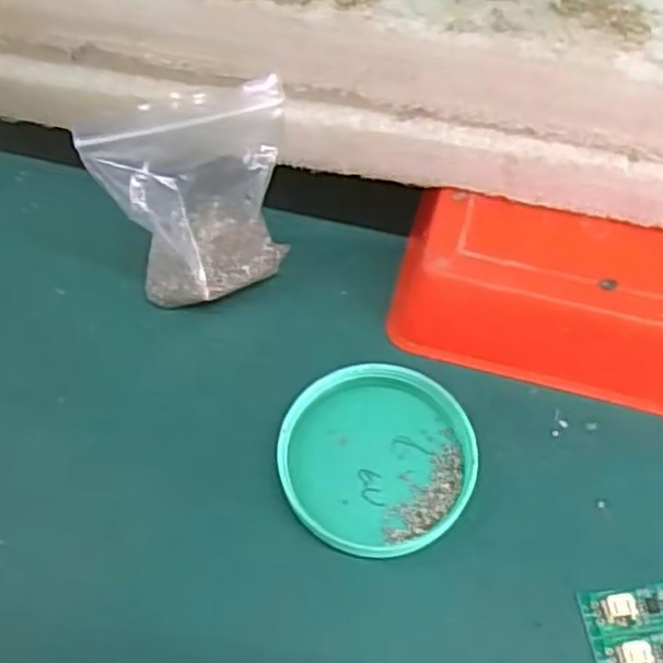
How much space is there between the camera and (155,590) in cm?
24.6

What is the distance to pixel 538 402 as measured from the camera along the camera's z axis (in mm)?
282

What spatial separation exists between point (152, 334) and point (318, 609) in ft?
0.414

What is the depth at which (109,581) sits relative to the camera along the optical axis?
24.7 centimetres

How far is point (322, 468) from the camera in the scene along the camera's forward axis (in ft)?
0.871

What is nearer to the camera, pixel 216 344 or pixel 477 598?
pixel 477 598

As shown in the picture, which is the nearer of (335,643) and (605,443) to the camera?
(335,643)

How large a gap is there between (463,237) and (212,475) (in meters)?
0.123

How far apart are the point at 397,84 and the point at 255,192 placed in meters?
0.064

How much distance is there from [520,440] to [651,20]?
14.3 cm

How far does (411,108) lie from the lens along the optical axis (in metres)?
0.263

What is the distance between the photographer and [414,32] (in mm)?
233

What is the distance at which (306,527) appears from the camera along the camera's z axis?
25.2 cm

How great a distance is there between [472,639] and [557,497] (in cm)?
5.8

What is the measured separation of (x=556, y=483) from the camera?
0.869ft

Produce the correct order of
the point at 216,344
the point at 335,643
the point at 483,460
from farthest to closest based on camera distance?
the point at 216,344
the point at 483,460
the point at 335,643

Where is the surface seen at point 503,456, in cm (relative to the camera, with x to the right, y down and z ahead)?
(6.1, 4.5, 26.9)

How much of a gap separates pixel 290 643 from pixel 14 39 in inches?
9.43

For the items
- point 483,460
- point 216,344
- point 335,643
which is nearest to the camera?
point 335,643

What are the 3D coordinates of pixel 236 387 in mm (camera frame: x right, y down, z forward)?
(-36, 21, 285)

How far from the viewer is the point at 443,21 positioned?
0.233 meters

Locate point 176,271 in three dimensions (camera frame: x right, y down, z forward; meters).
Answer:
(-0.060, -0.023, 0.290)

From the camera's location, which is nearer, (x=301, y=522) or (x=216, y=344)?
(x=301, y=522)
